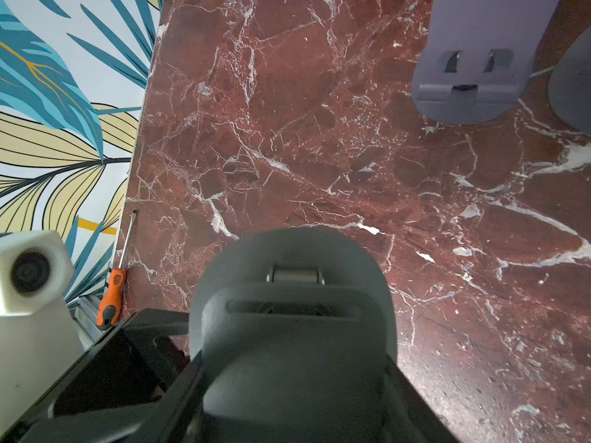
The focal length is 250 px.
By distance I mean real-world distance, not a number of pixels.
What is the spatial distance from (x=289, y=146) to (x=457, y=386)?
265 millimetres

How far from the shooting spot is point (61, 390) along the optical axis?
118 millimetres

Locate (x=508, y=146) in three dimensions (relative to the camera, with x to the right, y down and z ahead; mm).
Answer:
(169, -56, 201)

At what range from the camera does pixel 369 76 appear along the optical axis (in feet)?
0.819

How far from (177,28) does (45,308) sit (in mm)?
418

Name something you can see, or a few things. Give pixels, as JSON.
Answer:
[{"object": "folded stand", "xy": [292, 268]}]

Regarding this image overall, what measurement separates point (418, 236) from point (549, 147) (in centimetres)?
10.9

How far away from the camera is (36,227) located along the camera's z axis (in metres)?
0.406

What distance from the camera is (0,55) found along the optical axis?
31.9cm

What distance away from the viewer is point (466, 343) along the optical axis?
0.212m

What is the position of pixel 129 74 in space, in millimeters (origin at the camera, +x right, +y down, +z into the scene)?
(-311, -256, 454)

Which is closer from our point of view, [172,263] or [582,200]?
[582,200]

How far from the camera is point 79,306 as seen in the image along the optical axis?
1.643 feet

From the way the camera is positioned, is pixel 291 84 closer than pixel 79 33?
Yes

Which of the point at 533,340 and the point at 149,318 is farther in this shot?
the point at 533,340

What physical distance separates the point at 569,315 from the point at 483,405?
3.56 inches

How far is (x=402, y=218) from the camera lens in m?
0.234

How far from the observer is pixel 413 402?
6.9 cm
